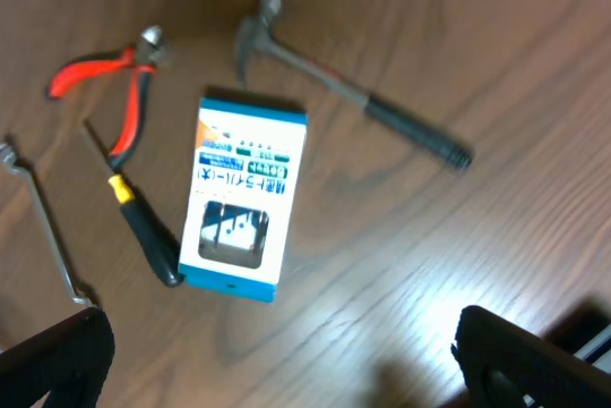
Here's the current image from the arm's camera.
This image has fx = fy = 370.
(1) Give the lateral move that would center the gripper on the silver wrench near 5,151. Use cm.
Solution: 23.0 to the left
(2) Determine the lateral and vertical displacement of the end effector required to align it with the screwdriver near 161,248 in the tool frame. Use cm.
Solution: 9.1 to the left; 8.0 down
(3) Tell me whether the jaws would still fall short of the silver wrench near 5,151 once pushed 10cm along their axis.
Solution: Yes
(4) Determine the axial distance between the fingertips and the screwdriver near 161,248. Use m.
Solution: 0.172
